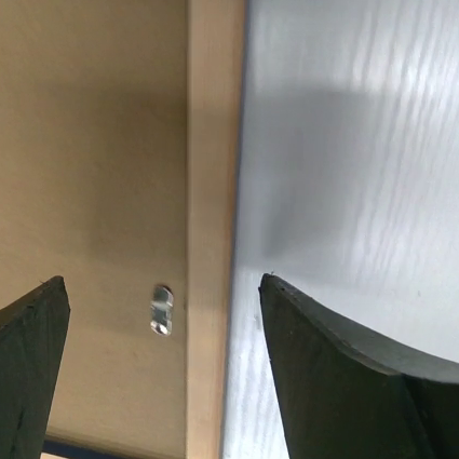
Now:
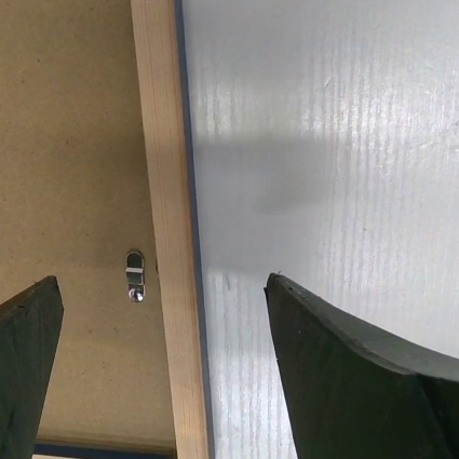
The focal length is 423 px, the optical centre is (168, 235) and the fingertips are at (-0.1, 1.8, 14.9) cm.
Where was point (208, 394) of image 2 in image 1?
[223, 420]
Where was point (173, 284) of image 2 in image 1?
[201, 317]
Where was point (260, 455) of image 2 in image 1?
out of view
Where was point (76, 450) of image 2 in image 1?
[85, 453]
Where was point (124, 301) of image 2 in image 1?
[147, 332]
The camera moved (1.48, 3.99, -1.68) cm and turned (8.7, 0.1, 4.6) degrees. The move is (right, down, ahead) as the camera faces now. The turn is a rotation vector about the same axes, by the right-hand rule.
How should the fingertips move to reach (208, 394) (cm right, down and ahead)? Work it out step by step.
In image 1: (223, 420)
Lens distortion: small
Without the rotation = (223, 420) rotated by (-8.7, -0.1, -4.6) degrees = (245, 497)
Parallax in y = 497 - 394 = 103 px
Pixels from centre = 497 - 235 = 262 px
Depth = (focal length × move down - pixels from centre × move ahead) / parallax = (423 × 3.99 - 262 × (-1.68)) / 103 = (1687.77 - (-440.16)) / 103 = 2127.93 / 103 = 20.7 cm
Right of the camera = (x - centre x) × depth / focal length = (208 - 168) × 20.7 / 423 = 2.0 cm
Down from the camera = (y - centre y) × depth / focal length = (394 - 235) × 20.7 / 423 = 7.8 cm
From the fingertips = (right, down, depth) - fingertips = (2.0, 7.8, 20.7) - (-0.1, 1.8, 14.9) = (2.1, 6.0, 5.8) cm
Is that point where the fingertips would close? no
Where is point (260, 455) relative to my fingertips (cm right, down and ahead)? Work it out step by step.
In image 1: out of view, so can't triangulate
Depth by eye ≈ 21.0 cm
Right of the camera = (x - centre x) × depth / focal length = (260 - 168) × 21.0 / 423 = 4.6 cm
Down from the camera = (y - centre y) × depth / focal length = (455 - 235) × 21.0 / 423 = 10.9 cm
From the fingertips = (right, down, depth) - fingertips = (4.6, 10.9, 21.0) - (-0.1, 1.8, 14.9) = (4.7, 9.1, 6.1) cm
Is that point where the fingertips would close? no
